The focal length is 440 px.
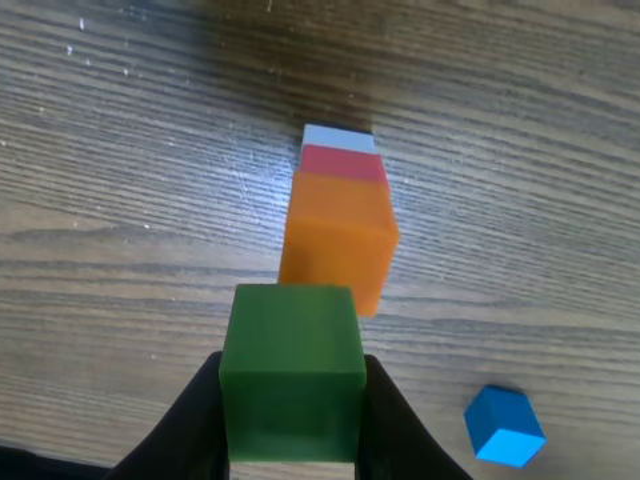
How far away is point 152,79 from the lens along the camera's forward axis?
15.6cm

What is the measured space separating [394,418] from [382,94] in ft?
0.40

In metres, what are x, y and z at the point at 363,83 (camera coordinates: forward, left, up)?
(0.156, -0.015, 0.056)

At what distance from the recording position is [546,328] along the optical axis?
0.21m

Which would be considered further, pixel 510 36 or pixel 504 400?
pixel 504 400

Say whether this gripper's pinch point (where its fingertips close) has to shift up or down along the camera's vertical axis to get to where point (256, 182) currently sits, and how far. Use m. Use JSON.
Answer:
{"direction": "up", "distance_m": 0.053}

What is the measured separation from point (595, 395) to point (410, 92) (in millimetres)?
194

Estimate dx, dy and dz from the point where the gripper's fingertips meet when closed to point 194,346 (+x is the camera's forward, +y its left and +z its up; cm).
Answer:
(12.7, 6.1, -2.6)

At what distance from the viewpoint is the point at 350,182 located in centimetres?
12.0

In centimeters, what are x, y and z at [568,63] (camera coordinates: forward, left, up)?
(15.3, -8.4, 6.0)

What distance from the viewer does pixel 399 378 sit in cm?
23.4

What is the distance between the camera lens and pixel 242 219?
18.5 cm

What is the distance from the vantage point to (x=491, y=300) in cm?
20.6

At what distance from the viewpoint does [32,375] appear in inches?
9.46

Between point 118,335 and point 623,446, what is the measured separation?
0.29m

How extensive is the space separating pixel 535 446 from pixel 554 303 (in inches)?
2.93

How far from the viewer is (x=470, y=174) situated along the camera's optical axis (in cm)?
17.4

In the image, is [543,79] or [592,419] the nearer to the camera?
[543,79]

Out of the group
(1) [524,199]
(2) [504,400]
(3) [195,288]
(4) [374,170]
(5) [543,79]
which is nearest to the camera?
(4) [374,170]

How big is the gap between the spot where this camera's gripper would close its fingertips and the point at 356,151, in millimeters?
76

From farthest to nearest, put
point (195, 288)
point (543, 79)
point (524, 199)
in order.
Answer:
1. point (195, 288)
2. point (524, 199)
3. point (543, 79)

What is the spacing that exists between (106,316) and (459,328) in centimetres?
17.7

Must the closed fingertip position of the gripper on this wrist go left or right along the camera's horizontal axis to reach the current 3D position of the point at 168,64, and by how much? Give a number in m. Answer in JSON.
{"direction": "left", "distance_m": 0.049}

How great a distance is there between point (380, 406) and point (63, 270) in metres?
0.19

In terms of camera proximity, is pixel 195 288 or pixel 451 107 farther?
pixel 195 288

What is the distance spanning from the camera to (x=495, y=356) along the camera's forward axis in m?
0.22

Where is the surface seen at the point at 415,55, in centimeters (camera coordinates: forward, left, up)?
(15.2, -3.2, 6.3)
